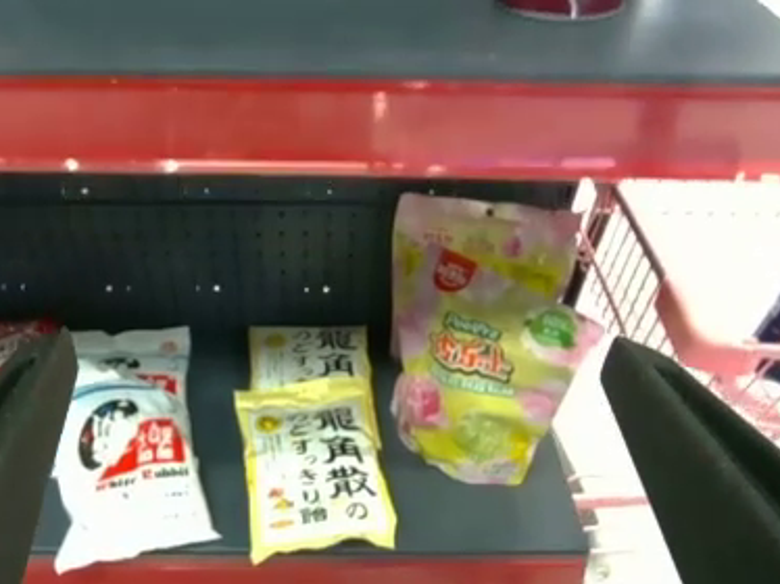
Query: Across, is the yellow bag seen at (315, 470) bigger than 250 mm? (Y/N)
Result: N
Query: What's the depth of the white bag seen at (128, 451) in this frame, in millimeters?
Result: About 606 mm
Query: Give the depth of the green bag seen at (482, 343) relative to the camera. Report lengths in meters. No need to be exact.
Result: About 0.56 m
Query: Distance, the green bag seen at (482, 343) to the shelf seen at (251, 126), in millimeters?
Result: About 323 mm
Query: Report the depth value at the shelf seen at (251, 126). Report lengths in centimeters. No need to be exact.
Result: About 30 cm
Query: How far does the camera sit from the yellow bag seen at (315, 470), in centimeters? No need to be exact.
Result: About 62 cm
